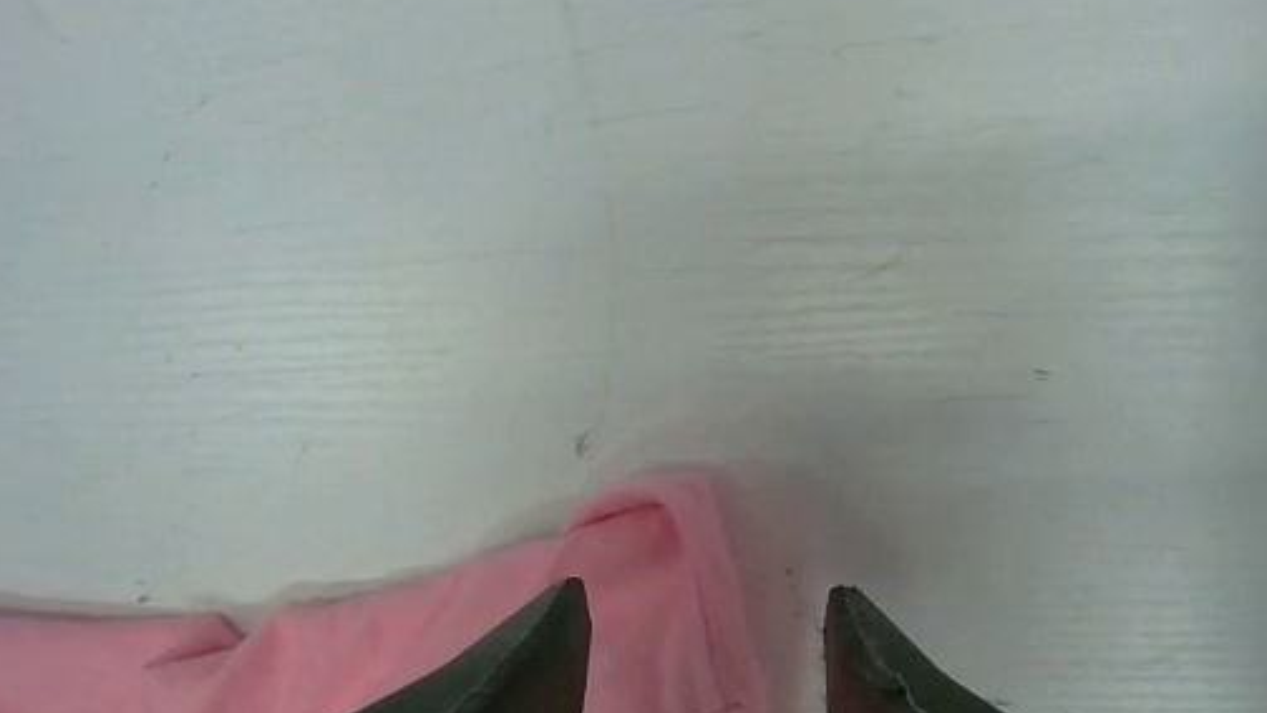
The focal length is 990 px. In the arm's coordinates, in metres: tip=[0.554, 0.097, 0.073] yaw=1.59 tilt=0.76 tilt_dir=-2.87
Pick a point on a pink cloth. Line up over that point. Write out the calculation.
Pink cloth: at (71, 711)
Going straight down, the gripper lands at: (776, 542)
Offset right in the picture ≈ -0.180 m
Offset up in the picture ≈ -0.053 m
Picture right, in the arm's axes = (cos(yaw), sin(yaw)) = (cos(1.59), sin(1.59)) = (-0.019, 1.000)
Picture up, in the arm's axes = (-sin(yaw), cos(yaw)) = (-1.000, -0.019)
Move = offset right × picture right + offset up × picture up = -0.180 × (-0.019, 1.000) + (-0.053) × (-1.000, -0.019) = (0.056, -0.179) m
New position = tip + move = (0.554, 0.097) + (0.056, -0.179) = (0.610, -0.082) m
Length of the move = √(0.056² + (-0.179)²) = 0.188 m
Lined up already (within 0.02 m)? 0.188 ≥ 0.02, so no
